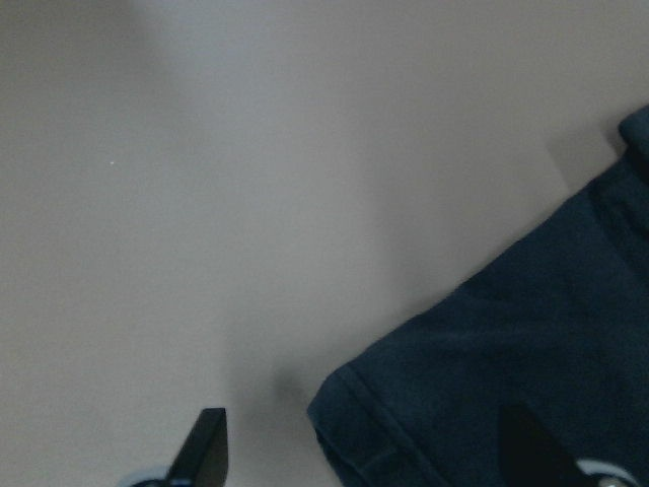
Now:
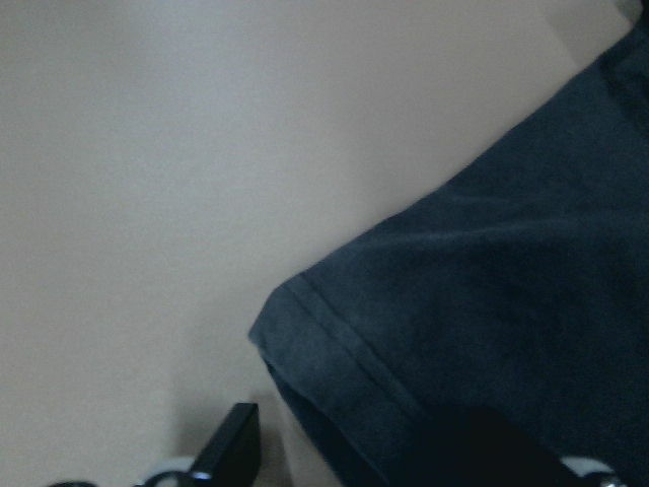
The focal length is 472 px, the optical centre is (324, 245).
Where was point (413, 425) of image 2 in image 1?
out of view
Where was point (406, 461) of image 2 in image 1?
out of view
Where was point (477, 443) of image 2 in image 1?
out of view
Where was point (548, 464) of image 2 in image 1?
on the gripper
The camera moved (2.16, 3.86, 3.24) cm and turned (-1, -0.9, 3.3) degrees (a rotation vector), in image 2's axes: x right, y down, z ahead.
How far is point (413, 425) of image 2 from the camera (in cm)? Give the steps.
Match in image 1: out of view, so can't triangulate
Depth: about 14.3 cm
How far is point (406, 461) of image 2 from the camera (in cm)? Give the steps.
Match in image 1: out of view, so can't triangulate
Depth: about 13.9 cm
